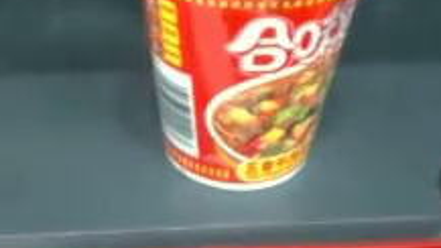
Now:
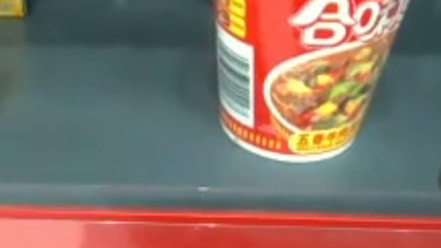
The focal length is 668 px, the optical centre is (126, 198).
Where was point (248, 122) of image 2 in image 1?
[193, 153]
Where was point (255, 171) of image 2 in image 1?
[204, 204]
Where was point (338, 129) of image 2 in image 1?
[287, 153]
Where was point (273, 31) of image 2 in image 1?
[210, 59]
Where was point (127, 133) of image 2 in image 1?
[67, 170]
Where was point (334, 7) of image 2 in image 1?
[272, 31]
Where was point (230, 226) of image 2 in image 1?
out of view
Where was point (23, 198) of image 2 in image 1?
out of view
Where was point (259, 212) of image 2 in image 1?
out of view
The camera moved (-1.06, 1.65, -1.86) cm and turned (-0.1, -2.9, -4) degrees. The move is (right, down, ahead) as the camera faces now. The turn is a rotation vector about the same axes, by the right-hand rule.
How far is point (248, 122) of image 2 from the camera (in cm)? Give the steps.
Match in image 1: (193, 153)
Lens distortion: small
With the camera's turn undone = (193, 153) rotated by (0.1, 2.9, 4) degrees = (230, 158)
Parallax in y = 158 - 122 = 36 px
Pixels from centre = 158 - 198 = -40 px
Depth = (focal length * move down - pixels from centre * move ahead) / parallax = (668 * 1.65 - (-40) * (-1.86)) / 36 = (1102.2 - 74.4) / 36 = 1027.8 / 36 = 28.5 cm
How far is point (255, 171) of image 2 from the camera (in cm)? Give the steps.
Match in image 1: (204, 204)
Lens distortion: small
With the camera's turn undone = (204, 204) rotated by (0.1, 2.9, 4) degrees = (238, 210)
Parallax in y = 210 - 171 = 39 px
Pixels from centre = 210 - 198 = 12 px
Depth = (focal length * move down - pixels from centre * move ahead) / parallax = (668 * 1.65 - 12 * (-1.86)) / 39 = (1102.2 - (-22.32)) / 39 = 1124.52 / 39 = 28.8 cm
